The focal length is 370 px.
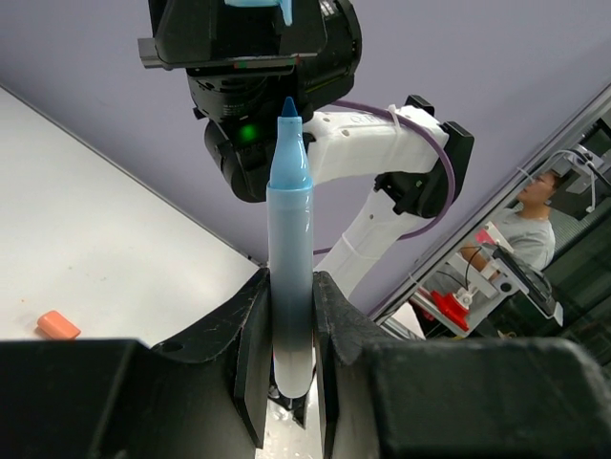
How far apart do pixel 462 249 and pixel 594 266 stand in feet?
17.04

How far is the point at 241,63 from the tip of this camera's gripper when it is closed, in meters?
0.10

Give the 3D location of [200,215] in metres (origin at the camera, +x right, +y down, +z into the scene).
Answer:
(-0.244, -0.044, 0.850)

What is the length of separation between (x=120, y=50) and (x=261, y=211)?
1.378ft

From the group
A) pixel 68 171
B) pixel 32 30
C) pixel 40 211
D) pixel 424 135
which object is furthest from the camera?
pixel 32 30

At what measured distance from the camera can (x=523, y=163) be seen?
787 mm

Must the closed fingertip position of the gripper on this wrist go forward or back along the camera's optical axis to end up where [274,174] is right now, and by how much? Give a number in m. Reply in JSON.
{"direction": "back", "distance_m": 0.037}

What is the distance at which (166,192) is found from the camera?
82.9 cm

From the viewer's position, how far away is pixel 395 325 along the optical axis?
106.3cm

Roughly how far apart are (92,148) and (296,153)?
771 millimetres

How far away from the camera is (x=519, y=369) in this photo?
1.32 inches

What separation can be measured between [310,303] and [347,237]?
1.390 ft

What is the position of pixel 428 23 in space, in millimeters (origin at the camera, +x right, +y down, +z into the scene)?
(224, -394, 690)

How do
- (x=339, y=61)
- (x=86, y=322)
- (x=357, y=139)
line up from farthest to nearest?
(x=86, y=322) → (x=357, y=139) → (x=339, y=61)

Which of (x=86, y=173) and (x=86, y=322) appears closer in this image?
(x=86, y=322)

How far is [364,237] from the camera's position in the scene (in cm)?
50.3

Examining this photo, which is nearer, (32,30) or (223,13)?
(223,13)

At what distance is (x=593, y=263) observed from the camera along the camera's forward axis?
4.84m

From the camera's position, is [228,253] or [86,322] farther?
[228,253]

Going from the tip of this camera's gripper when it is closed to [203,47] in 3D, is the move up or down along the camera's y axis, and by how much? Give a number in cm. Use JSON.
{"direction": "up", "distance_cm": 9.1}

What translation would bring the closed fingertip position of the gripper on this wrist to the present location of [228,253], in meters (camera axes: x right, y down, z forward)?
(-0.162, 0.024, 0.639)

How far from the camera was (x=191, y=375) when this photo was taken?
4.5cm

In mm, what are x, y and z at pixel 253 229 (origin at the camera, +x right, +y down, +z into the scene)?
(-127, -11, 864)

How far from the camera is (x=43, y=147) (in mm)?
637

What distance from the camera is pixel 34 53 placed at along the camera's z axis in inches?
28.40

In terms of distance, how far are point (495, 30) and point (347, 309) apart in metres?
0.80

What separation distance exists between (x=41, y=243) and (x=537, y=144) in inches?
35.55
